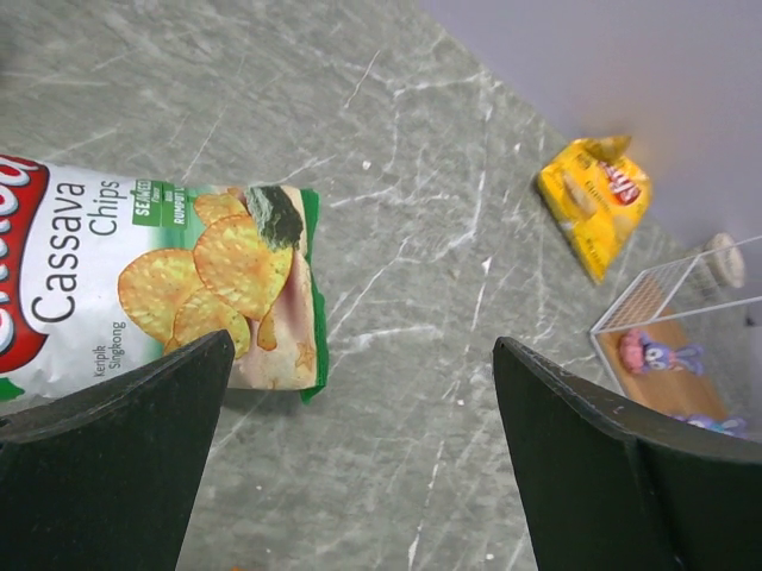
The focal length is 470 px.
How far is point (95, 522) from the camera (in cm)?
8.0
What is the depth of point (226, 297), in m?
0.278
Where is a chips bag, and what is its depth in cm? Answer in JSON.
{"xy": [597, 190], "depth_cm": 64.8}
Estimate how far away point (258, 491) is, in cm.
34.4
